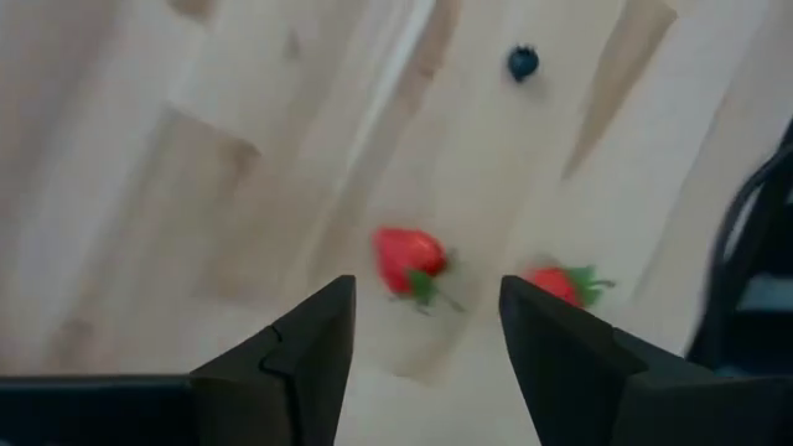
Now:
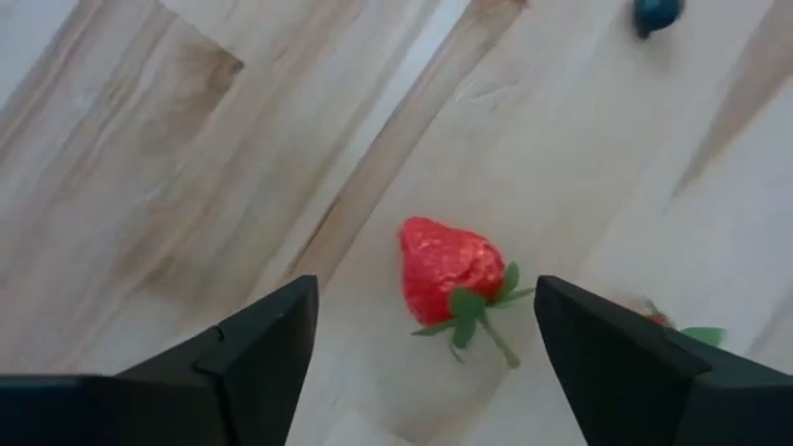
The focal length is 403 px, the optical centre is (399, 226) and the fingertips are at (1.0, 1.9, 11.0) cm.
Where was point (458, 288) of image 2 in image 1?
[410, 266]
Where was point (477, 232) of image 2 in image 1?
[422, 229]
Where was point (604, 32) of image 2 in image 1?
[492, 84]
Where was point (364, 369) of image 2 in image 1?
[364, 329]
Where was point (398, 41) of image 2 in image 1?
[353, 116]
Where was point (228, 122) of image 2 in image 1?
[254, 188]
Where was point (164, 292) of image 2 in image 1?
[225, 293]
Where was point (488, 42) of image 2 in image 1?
[413, 105]
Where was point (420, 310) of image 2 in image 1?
[391, 285]
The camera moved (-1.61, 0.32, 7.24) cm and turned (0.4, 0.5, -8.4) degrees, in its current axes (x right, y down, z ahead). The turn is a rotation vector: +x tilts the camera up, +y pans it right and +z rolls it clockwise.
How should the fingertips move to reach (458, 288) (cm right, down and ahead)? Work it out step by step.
Match in image 1: (410, 266)
Lens distortion: small
Corrected for the turn = (410, 266) rotated by (-0.4, -0.5, 8.4) degrees = (400, 270)
Parallax in x = 400 - 458 = -58 px
Pixels from centre = 400 - 399 = 1 px
Depth = (focal length · move right - pixels from centre · move ahead) / parallax = (403 · (-1.61) - 1 · 7.24) / (-58) = (-648.83 - 7.24) / (-58) = -656.07 / (-58) = 11.3 cm
Right of the camera = (x - centre x) · depth / focal length = (458 - 399) · 11.3 / 403 = 1.7 cm
Down from the camera = (y - centre y) · depth / focal length = (288 - 226) · 11.3 / 403 = 1.7 cm
Offset = (right, down, depth) - fingertips = (1.7, 1.7, 11.3) - (1.0, 1.9, 11.0) = (0.7, -0.2, 0.3) cm
Between the fingers? yes
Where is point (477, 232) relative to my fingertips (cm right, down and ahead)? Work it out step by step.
Match in image 1: (422, 229)
Lens distortion: small
Corrected for the turn = (422, 229) rotated by (-0.4, -0.5, 8.4) degrees = (418, 235)
Parallax in x = 418 - 477 = -59 px
Pixels from centre = 418 - 399 = 19 px
Depth = (focal length · move right - pixels from centre · move ahead) / parallax = (403 · (-1.61) - 19 · 7.24) / (-59) = (-648.83 - 137.56) / (-59) = -786.39 / (-59) = 13.3 cm
Right of the camera = (x - centre x) · depth / focal length = (477 - 399) · 13.3 / 403 = 2.6 cm
Down from the camera = (y - centre y) · depth / focal length = (232 - 226) · 13.3 / 403 = 0.2 cm
Offset = (right, down, depth) - fingertips = (2.6, 0.2, 13.3) - (1.0, 1.9, 11.0) = (1.6, -1.7, 2.3) cm
Between the fingers? no
